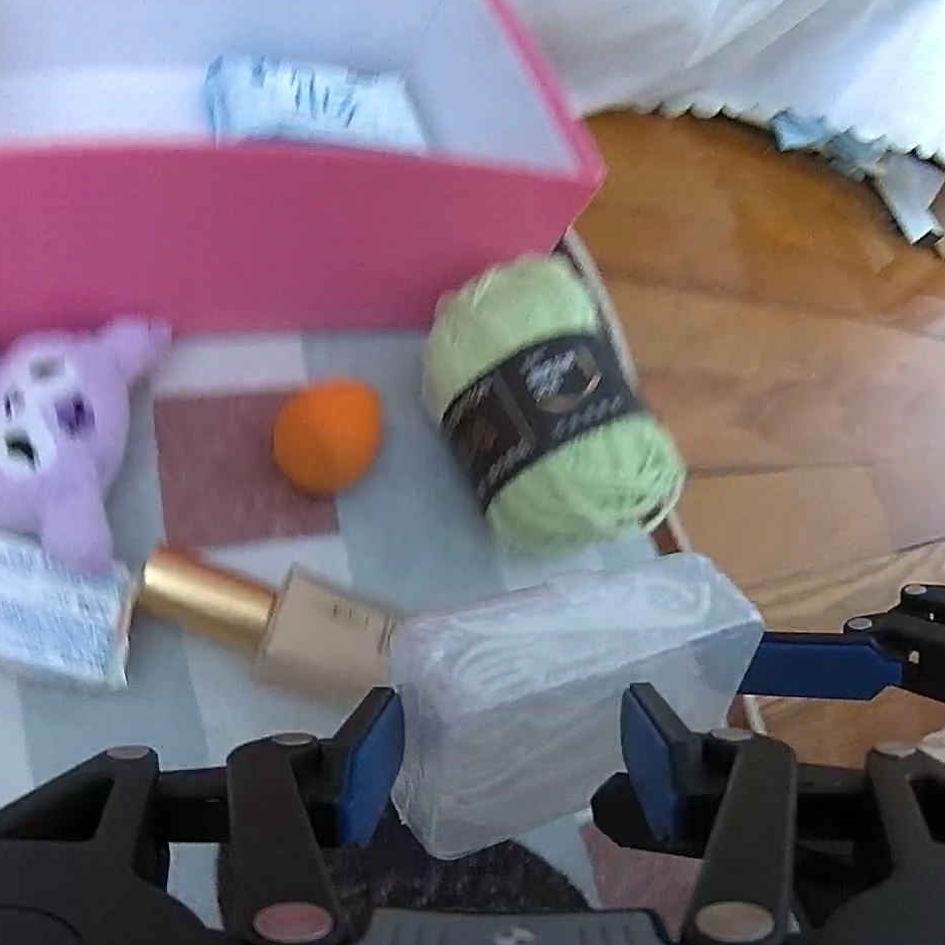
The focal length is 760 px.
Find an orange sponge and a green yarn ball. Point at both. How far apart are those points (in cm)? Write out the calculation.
Orange sponge: at (330, 428), depth ≈ 26.9 cm
Green yarn ball: at (615, 478), depth ≈ 27.6 cm
Offset across the image ≈ 10.6 cm
Depth offset = 27.6 - 26.9 = 0.7 cm
Total distance = sqrt(offset across the image^2 + depth offset^2) = sqrt(10.6^2 + 0.7^2) = 10.6 cm
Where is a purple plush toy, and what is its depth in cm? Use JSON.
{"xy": [23, 437], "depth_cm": 21.0}
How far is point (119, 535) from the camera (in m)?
0.251
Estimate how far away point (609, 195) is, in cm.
48.4
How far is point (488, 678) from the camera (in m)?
0.152
